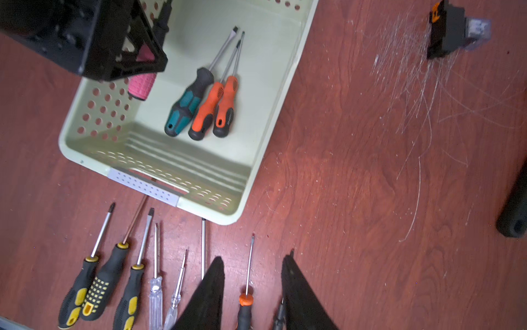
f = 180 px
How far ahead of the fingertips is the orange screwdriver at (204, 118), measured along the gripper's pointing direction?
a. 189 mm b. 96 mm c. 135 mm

a. 189 mm

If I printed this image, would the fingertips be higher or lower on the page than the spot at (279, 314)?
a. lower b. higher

b. higher

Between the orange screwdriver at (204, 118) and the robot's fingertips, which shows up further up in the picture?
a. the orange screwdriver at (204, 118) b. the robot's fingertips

a. the orange screwdriver at (204, 118)

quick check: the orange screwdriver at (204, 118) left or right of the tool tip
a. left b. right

a. left

